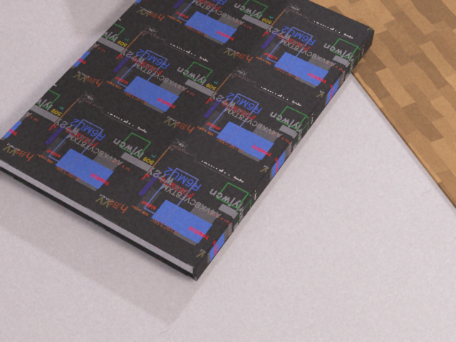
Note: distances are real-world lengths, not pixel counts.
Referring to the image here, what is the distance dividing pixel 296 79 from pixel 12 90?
0.153 metres

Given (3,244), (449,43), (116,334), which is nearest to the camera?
(116,334)

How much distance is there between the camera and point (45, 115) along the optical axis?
18.93 inches

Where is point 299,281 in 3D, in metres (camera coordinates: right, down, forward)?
(0.034, 0.052, 0.442)

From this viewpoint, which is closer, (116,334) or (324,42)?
(116,334)

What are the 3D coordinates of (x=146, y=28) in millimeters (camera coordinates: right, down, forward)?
(-45, -78, 518)

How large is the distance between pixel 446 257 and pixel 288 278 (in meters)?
0.077

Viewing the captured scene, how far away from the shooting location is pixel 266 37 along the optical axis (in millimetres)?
515

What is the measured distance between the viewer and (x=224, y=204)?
45.0 cm

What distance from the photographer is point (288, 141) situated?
1.554ft

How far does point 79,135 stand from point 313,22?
0.146 m

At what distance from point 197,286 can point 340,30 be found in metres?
0.170

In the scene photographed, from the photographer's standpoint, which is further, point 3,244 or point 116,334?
point 3,244

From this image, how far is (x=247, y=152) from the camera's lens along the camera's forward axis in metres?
0.469

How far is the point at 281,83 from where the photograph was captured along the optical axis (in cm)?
49.6

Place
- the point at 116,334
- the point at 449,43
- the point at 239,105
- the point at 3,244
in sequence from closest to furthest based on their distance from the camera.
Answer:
the point at 116,334 → the point at 3,244 → the point at 239,105 → the point at 449,43

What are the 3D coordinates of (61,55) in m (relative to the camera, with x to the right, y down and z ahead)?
(-0.093, -0.064, 0.525)

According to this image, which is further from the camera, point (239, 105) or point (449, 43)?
point (449, 43)

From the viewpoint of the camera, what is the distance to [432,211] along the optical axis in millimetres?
466

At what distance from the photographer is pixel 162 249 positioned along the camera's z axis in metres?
0.435

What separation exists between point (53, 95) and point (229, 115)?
9.2 centimetres

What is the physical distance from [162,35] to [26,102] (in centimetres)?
8.2

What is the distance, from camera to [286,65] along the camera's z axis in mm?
503
